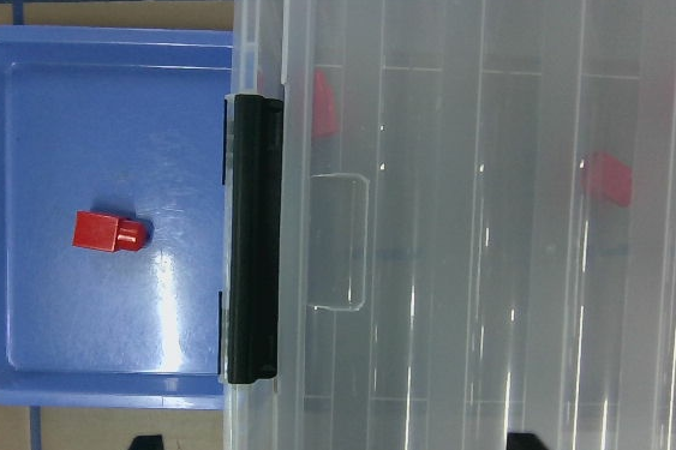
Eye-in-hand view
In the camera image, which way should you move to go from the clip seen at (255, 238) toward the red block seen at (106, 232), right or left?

left

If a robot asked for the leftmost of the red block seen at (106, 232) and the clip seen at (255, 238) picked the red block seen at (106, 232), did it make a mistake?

no

